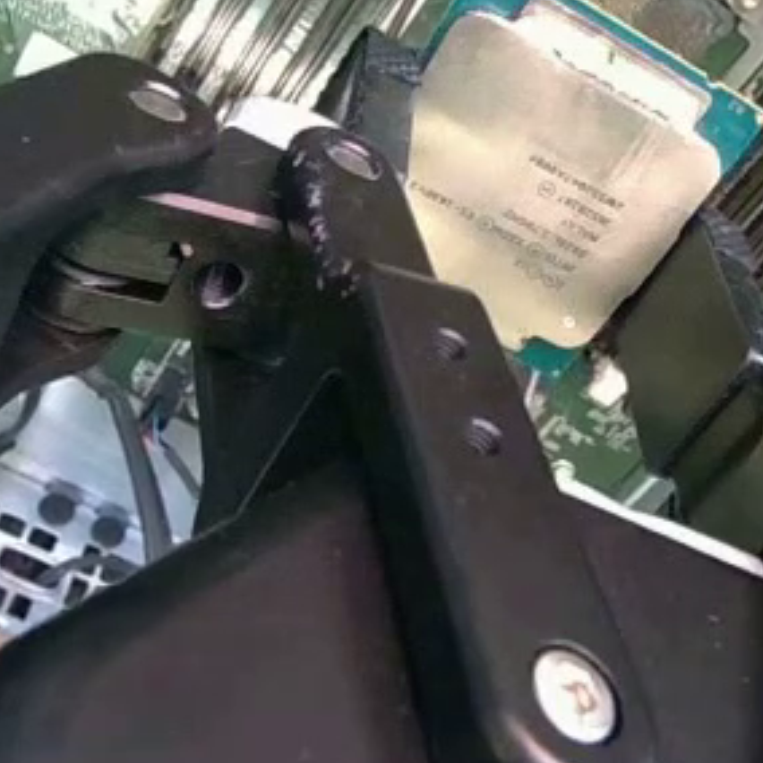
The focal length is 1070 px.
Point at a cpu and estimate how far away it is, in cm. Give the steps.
Pixel: (565, 167)
Endpoints: (416, 86), (667, 247)
Span in pixels = √((667 - 416)² + (247 - 86)²) = 298 px
Physical span ≈ 4.2 cm
Distance from the camera = focal length × physical span / span in pixels = 1070 × 4.2 / 298 = 15.1 cm
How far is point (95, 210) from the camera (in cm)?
9.4
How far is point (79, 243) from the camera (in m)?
0.098
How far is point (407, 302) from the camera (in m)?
0.090
